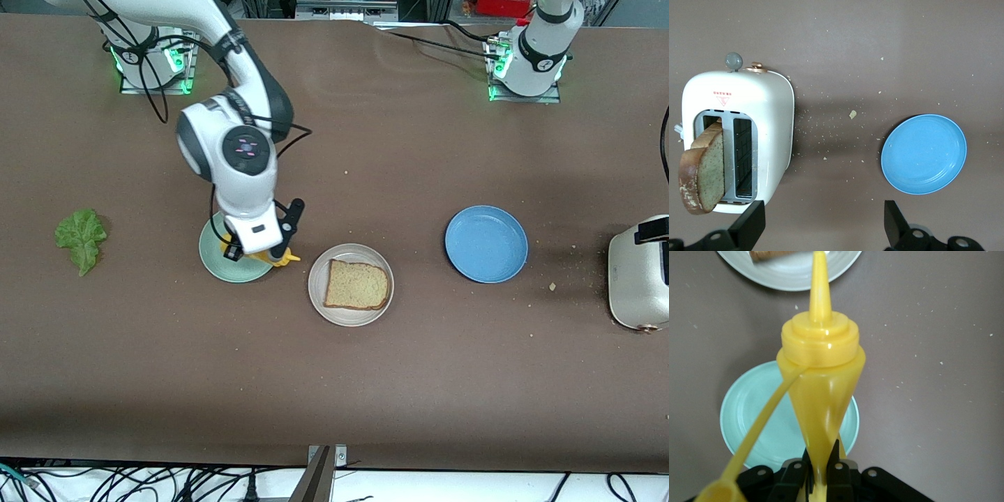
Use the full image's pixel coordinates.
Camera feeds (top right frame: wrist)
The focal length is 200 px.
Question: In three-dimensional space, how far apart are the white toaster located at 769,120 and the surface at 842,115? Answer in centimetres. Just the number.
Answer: 19.6

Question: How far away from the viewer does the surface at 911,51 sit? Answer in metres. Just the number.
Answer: 0.420

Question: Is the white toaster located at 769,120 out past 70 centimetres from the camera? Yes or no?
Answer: no

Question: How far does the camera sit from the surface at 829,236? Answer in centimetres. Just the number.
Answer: 53.8

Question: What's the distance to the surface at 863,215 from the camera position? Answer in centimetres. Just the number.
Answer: 52.5

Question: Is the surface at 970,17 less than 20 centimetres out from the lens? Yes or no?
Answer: no

